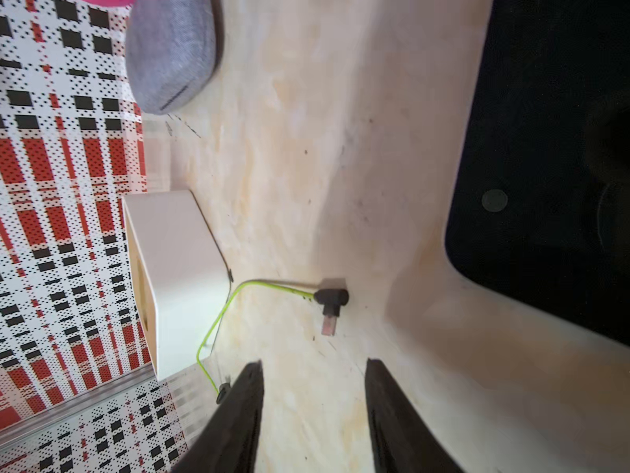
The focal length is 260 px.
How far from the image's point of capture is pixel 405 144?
0.314 ft

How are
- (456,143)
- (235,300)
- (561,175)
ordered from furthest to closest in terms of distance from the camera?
(235,300) > (456,143) > (561,175)

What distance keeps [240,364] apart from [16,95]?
1.474 feet

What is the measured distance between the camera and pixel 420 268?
0.329 feet

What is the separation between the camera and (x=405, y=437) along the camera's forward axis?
62mm

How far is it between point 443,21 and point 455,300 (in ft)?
0.27

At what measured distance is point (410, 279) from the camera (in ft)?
0.34

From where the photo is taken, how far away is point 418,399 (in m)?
0.11

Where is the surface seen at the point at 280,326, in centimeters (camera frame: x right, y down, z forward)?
(-2.5, 6.1, 19.3)

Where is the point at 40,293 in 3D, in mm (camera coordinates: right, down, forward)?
(-539, 103, 510)

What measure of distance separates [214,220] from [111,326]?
0.62 metres

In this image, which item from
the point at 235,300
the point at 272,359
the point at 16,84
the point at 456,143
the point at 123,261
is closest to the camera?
the point at 456,143

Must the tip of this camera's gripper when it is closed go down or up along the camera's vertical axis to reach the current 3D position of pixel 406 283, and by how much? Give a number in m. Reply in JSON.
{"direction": "up", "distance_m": 0.032}

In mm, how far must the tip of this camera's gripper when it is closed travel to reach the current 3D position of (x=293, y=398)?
122

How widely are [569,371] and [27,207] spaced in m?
0.65

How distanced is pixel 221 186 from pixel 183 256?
0.213ft

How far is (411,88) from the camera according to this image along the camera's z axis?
90mm

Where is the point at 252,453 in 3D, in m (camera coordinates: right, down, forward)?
(-0.019, 0.063, 0.082)

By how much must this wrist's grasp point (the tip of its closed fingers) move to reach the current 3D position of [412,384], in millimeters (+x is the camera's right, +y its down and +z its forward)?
(42, 9, 17)

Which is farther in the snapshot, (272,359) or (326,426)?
(272,359)

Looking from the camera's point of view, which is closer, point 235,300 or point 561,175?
point 561,175

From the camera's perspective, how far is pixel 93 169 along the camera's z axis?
45.1 centimetres

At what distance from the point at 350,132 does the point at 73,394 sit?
3.236 ft

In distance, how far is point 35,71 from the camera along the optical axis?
0.34 meters

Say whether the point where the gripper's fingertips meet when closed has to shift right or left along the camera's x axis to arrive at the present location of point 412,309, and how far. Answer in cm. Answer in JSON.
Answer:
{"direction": "right", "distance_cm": 4.0}

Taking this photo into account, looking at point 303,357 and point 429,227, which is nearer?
point 429,227

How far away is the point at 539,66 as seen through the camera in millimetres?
61
